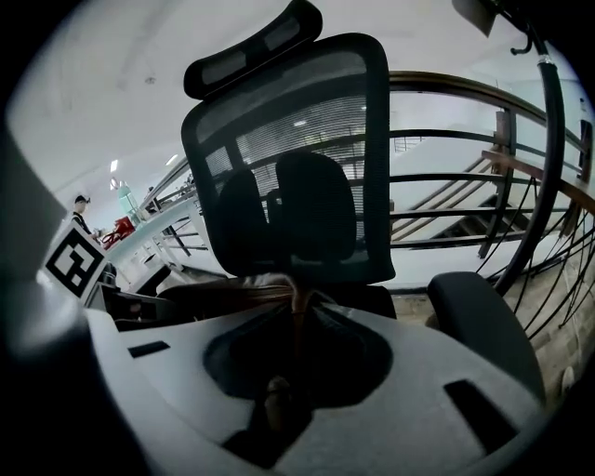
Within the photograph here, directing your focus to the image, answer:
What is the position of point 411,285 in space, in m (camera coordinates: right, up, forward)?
(0.615, -0.273, 0.612)

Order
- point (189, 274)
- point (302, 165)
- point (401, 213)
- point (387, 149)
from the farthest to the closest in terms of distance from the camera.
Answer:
point (189, 274) → point (401, 213) → point (302, 165) → point (387, 149)

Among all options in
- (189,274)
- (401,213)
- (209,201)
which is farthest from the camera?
(189,274)

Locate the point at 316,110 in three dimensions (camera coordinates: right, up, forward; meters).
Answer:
(0.032, 0.216, 0.192)

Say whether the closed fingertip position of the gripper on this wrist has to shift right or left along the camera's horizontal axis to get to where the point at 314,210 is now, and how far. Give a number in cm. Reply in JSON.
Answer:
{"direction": "right", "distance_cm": 3.8}

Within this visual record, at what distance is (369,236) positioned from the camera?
0.235 m

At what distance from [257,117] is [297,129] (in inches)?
3.70

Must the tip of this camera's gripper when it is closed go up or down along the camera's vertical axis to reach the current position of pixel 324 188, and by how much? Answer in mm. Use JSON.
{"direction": "up", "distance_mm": 136}

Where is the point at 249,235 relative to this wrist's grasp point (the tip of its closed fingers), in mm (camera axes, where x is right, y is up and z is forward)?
(-108, 53, 216)

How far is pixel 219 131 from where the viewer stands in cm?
25.6

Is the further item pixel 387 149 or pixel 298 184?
pixel 298 184

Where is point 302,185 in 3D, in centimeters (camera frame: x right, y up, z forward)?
(0.9, 9.1, 24.6)

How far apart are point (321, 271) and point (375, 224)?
15.7 cm

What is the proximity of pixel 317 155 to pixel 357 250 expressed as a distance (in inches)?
7.42

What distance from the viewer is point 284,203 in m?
0.269

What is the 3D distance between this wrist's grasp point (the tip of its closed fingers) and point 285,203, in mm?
200

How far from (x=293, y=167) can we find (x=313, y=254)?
17.8 cm

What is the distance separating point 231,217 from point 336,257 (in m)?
0.260

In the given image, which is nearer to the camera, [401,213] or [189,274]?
[401,213]

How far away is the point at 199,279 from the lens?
1.220 m

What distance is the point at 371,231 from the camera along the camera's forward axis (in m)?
0.229

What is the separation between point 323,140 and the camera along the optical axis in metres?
0.209

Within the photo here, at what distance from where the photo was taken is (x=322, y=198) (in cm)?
24.3

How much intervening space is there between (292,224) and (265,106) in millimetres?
247

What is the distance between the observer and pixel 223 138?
260mm

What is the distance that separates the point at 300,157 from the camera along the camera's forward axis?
23.0 cm

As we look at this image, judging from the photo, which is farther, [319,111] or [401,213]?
[401,213]
